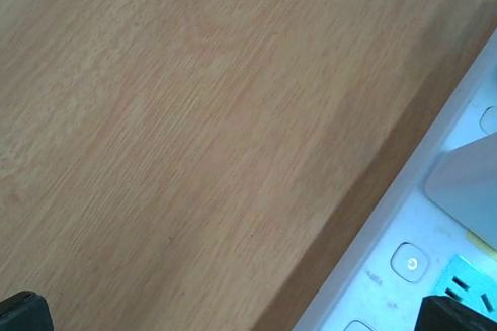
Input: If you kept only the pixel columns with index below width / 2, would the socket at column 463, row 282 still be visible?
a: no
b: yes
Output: a
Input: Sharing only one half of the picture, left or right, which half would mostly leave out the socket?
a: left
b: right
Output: a
